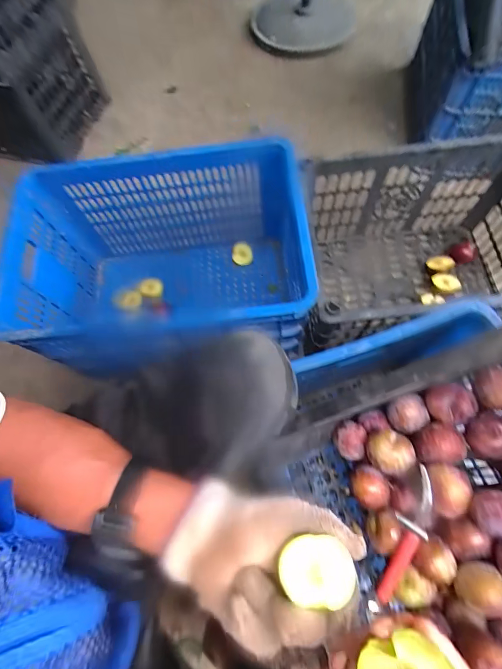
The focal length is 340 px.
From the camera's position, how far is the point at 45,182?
0.64 meters

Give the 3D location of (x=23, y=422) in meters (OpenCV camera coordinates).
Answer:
(-0.198, 0.077, 0.293)

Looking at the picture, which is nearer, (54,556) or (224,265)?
(54,556)

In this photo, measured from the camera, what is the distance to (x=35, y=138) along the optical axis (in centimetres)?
87.6

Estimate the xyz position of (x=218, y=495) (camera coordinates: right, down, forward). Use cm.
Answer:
(-2.7, 13.4, 28.1)

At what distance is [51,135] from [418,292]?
103.2cm

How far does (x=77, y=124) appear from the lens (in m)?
1.00

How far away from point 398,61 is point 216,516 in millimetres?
2357

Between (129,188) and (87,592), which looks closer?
(87,592)

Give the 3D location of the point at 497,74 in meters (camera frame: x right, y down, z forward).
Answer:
(0.571, -0.604, 0.779)

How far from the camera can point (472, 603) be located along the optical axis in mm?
393

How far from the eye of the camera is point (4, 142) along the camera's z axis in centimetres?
95.3

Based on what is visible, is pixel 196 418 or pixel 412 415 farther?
pixel 412 415

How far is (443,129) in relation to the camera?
0.91 m

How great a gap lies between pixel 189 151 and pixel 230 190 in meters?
0.13

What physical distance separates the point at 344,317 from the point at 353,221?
0.42 metres

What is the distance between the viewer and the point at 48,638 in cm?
22.1

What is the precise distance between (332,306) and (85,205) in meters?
0.57

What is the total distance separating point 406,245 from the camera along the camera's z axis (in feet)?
3.06

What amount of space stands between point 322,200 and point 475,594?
2.348 feet

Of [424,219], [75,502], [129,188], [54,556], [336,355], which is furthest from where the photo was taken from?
[424,219]

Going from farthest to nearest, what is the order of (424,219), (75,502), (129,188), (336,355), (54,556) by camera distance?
(424,219) → (129,188) → (336,355) → (75,502) → (54,556)

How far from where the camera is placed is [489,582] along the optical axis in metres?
0.39
